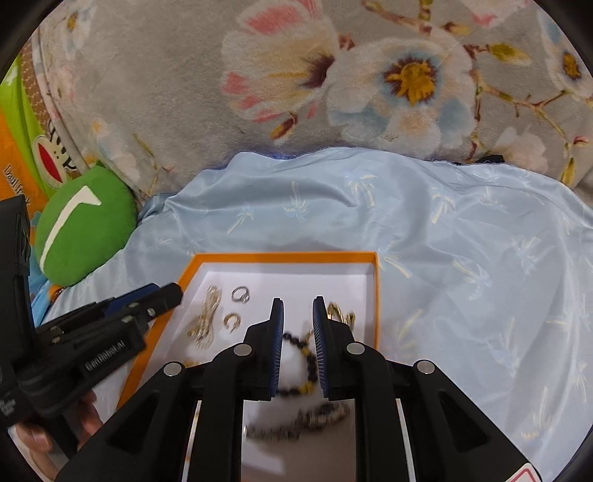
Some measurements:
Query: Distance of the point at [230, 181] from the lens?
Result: Looks like 32cm.
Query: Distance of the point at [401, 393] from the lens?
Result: Looks like 6cm.
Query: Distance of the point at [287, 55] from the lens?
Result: Looks like 21cm.
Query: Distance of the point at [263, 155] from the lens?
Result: Looks like 33cm.
